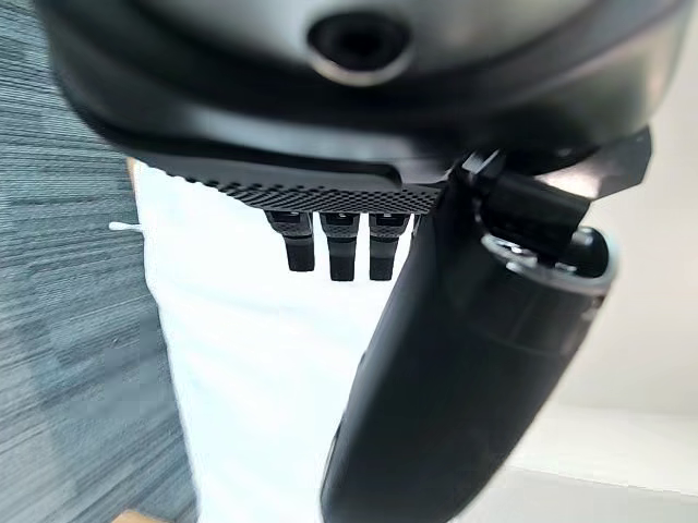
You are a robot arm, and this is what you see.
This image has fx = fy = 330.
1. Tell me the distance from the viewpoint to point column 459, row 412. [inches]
about 2.9in
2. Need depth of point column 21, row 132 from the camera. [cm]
about 64.2cm
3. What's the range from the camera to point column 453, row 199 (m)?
about 0.065m
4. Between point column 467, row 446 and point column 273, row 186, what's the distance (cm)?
about 7.3cm
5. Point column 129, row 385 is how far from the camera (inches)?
about 33.0in
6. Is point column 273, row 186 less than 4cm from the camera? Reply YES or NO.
NO
